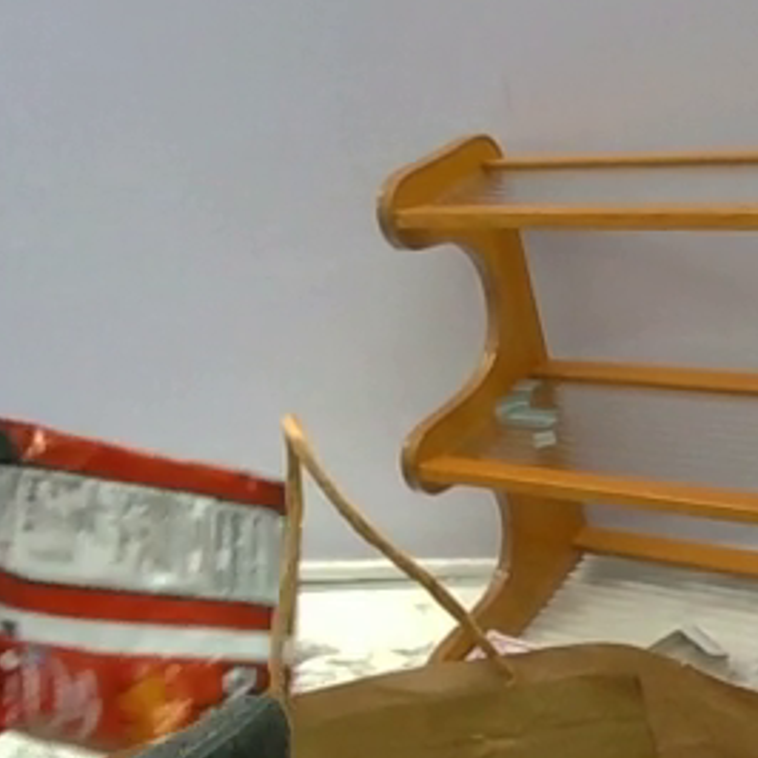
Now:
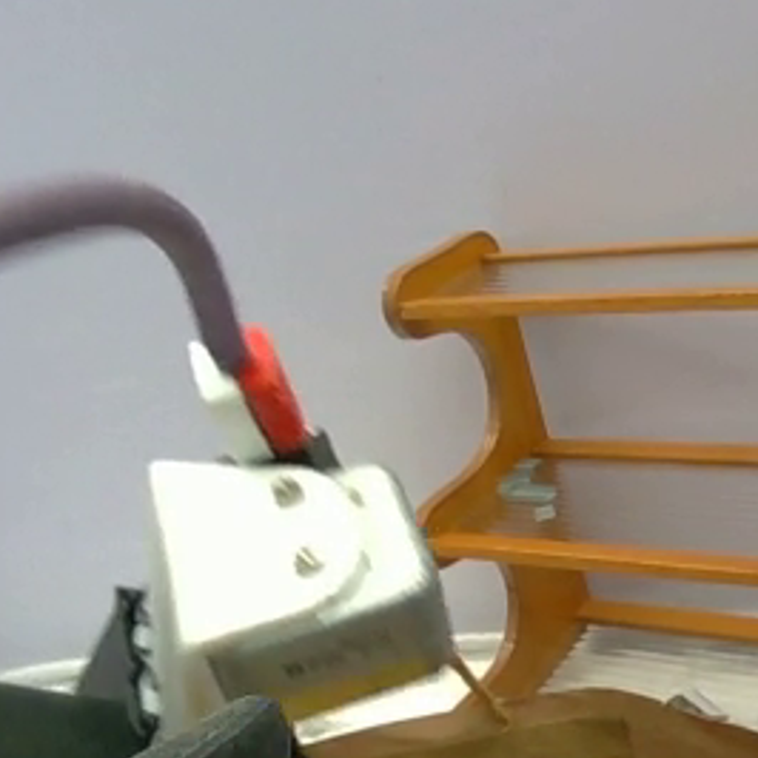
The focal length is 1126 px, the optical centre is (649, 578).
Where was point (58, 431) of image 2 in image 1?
[31, 335]
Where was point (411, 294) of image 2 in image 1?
[408, 201]
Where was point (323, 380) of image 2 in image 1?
[312, 289]
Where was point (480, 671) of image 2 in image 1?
[471, 601]
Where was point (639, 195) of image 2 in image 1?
[653, 100]
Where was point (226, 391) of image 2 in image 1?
moved
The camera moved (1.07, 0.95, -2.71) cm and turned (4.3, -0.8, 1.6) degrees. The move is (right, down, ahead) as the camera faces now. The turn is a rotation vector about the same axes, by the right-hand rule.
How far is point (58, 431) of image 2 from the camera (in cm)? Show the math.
In image 1: (31, 335)
Lens distortion: too large to triangulate
Estimated depth ≈ 85.5 cm
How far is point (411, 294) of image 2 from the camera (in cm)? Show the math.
In image 1: (408, 201)
Lens distortion: small
Without the rotation = (408, 201) rotated by (-4.3, 0.8, -1.6) degrees = (420, 300)
Parallax in x = 420 - 411 = 9 px, too small to triangulate
Estimated depth ≈ 64.2 cm
